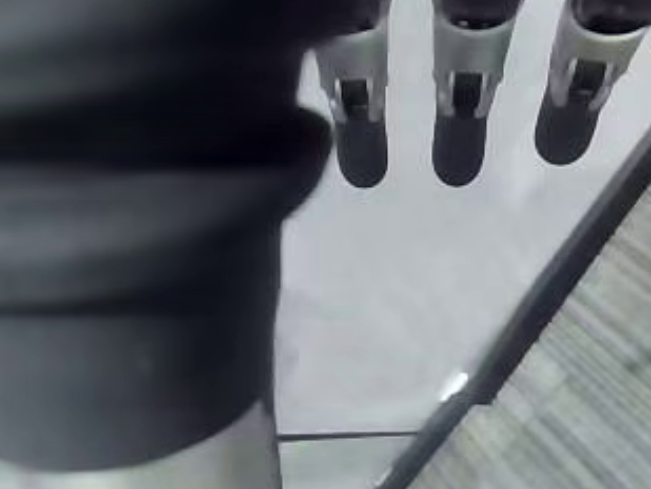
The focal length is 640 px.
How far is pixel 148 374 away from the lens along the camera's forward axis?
58mm

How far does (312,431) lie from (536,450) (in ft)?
1.023

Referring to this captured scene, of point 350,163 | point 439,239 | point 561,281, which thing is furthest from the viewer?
point 561,281

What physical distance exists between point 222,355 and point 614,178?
2.084ft

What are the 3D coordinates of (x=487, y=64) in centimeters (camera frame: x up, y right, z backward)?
(3.9, 3.6, -14.4)

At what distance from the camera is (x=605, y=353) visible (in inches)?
27.31

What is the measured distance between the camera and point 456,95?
156mm

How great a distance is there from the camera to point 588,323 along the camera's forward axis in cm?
71.6

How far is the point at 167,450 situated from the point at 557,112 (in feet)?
0.466

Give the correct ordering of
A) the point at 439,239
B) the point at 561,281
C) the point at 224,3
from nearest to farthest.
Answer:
the point at 224,3 → the point at 439,239 → the point at 561,281

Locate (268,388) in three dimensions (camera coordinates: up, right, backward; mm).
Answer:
(-16, -6, -72)

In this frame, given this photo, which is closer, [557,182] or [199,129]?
[199,129]

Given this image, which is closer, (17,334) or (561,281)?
(17,334)

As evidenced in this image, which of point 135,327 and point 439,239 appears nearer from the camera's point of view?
point 135,327

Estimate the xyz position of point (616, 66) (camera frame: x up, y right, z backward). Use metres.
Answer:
(0.041, 0.068, -0.150)

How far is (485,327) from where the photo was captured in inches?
24.94

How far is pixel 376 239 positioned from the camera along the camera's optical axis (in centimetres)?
48.4

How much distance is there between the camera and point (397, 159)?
45.5cm

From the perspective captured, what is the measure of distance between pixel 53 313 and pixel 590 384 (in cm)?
73.7

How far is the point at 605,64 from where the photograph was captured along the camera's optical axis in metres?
0.145

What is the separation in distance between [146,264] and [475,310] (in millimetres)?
578

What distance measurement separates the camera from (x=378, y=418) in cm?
61.4

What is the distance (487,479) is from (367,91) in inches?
28.64
